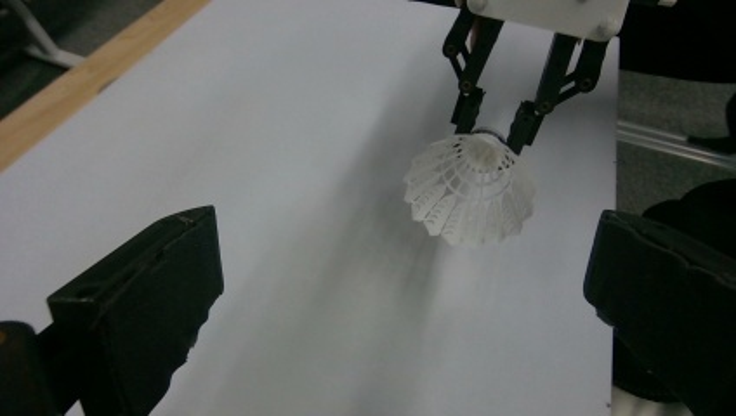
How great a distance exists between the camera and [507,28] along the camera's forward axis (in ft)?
1.460

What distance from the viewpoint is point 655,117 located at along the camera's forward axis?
1190 millimetres

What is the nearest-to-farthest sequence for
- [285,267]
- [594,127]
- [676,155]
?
[285,267] → [594,127] → [676,155]

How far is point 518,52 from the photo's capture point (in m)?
0.418

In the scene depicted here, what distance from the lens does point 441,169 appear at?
22.7cm

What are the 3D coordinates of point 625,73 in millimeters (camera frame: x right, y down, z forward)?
(903, -473, 1310)

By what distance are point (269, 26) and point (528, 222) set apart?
0.371 m

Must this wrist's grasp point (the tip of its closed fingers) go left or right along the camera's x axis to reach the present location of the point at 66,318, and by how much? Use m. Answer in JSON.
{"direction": "left", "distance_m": 0.053}

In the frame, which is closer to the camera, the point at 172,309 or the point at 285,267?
the point at 172,309

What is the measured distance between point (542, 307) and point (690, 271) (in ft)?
0.685

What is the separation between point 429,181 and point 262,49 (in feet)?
0.997

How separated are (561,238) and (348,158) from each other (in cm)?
18.3

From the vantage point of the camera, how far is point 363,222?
29.3 centimetres

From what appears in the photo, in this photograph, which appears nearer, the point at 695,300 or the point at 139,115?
the point at 695,300

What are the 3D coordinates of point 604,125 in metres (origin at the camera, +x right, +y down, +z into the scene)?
(0.224, -0.078, 0.354)

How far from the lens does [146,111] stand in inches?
14.64

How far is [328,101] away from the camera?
1.229ft

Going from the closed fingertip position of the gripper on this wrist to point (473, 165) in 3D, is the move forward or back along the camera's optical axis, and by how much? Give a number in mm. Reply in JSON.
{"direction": "forward", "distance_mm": 114}

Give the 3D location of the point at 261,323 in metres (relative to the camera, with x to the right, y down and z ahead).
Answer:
(-0.071, 0.076, 0.250)

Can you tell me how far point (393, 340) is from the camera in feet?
0.795

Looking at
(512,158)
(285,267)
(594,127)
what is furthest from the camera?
(594,127)

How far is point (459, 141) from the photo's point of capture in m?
0.225

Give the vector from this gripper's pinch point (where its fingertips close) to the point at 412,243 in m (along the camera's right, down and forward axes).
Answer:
(0.023, 0.019, 0.169)

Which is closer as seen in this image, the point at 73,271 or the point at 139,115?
the point at 73,271

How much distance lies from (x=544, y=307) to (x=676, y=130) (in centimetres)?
126.6

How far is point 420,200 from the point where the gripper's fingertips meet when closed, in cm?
11.0

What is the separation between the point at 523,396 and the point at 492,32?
209 mm
